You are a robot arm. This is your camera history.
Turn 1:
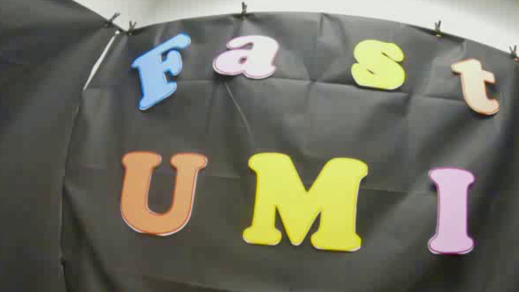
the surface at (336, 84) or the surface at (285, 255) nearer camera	The surface at (285, 255)
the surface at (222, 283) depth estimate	74.4 cm
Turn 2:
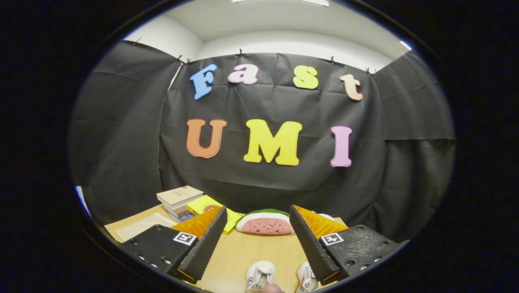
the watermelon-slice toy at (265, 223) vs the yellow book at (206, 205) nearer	The watermelon-slice toy
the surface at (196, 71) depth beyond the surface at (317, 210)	12.2 cm
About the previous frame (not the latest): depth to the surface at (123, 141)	99.9 cm
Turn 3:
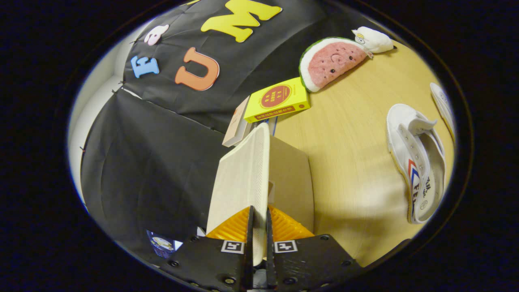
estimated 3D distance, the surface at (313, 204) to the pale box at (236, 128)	45.8 cm
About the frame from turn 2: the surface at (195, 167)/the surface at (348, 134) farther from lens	The surface at (195, 167)
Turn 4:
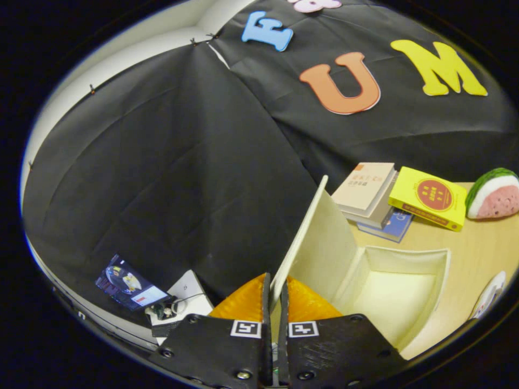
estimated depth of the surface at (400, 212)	42.3 cm
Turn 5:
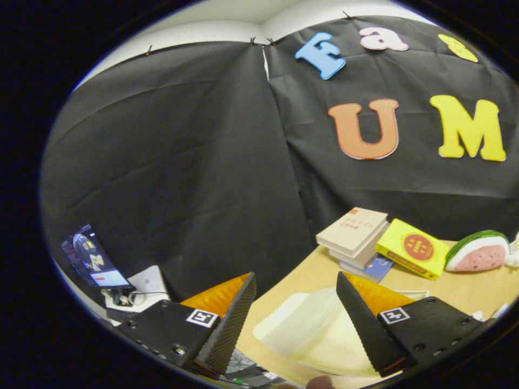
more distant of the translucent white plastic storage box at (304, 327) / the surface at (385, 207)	The surface at (385, 207)
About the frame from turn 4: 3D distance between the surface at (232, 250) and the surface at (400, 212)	84.2 cm
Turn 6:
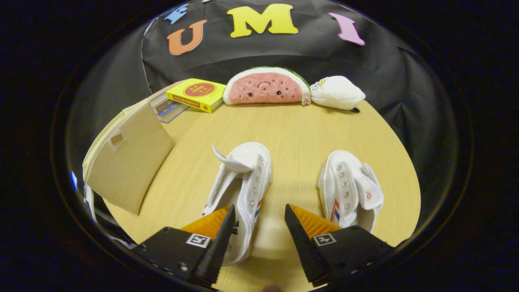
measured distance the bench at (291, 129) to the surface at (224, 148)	17.1 cm
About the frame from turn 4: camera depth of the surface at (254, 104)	83.1 cm
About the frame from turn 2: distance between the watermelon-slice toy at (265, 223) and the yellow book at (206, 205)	32.4 cm
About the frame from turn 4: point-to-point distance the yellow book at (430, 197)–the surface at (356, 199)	26.0 cm
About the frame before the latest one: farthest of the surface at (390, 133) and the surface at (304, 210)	The surface at (304, 210)
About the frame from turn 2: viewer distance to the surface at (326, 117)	76.6 cm
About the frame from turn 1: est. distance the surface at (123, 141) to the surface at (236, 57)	54.2 cm
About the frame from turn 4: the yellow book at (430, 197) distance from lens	32.6 cm
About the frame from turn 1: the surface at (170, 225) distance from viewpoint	84.9 cm
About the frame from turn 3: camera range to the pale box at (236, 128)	56.5 cm
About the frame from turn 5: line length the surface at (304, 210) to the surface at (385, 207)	50.3 cm
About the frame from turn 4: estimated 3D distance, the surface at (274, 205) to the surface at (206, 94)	79.3 cm
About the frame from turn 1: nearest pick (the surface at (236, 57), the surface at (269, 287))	The surface at (269, 287)
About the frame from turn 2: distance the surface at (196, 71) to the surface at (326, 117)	119.5 cm
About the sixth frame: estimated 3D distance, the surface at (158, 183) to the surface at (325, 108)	57.2 cm
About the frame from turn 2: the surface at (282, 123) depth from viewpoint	80.1 cm
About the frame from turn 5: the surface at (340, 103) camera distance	65.3 cm
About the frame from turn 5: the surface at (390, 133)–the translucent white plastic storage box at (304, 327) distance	85.9 cm
